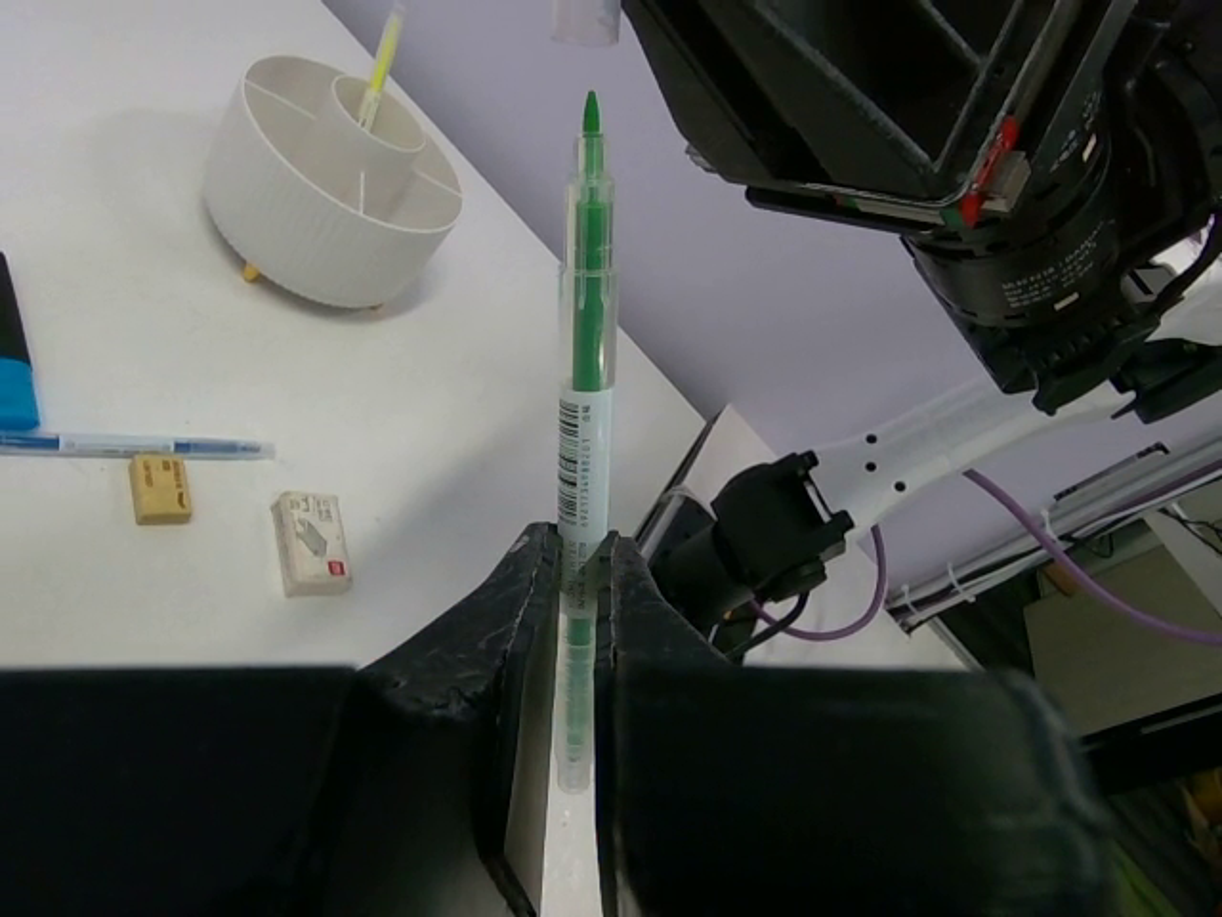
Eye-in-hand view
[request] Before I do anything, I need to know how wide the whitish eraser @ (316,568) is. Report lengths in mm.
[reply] approx. 31 mm
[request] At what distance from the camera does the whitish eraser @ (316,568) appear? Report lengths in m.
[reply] approx. 0.386 m
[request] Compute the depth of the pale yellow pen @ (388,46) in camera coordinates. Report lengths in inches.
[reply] approx. 18.0 in
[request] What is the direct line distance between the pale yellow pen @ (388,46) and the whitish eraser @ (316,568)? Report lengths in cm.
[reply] approx. 31.9 cm
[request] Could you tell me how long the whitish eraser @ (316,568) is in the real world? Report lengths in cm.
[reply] approx. 5.6 cm
